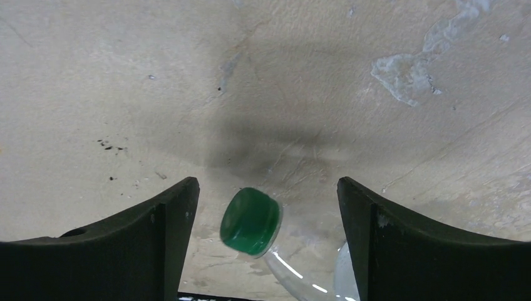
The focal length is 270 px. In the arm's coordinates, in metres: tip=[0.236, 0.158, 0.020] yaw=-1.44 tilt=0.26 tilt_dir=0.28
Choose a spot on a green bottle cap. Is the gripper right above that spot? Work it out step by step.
Green bottle cap: at (253, 212)
Spot straight below the gripper: (267, 182)
Error right in the picture ≈ -0.006 m
Error up in the picture ≈ -0.001 m
Picture right, in the arm's axes = (cos(yaw), sin(yaw)) = (cos(-1.44), sin(-1.44)) = (0.130, -0.991)
Picture up, in the arm's axes = (-sin(yaw), cos(yaw)) = (0.991, 0.130)
Move = error right × picture right + error up × picture up = -0.006 × (0.130, -0.991) + (-0.001) × (0.991, 0.130) = (-0.002, 0.006) m
Target = tip + move = (0.236, 0.158) + (-0.002, 0.006) = (0.234, 0.164) m
Distance to move = √((-0.002)² + 0.006²) = 0.006 m
Lined up (within 0.02 m)? 0.006 < 0.02, so yes
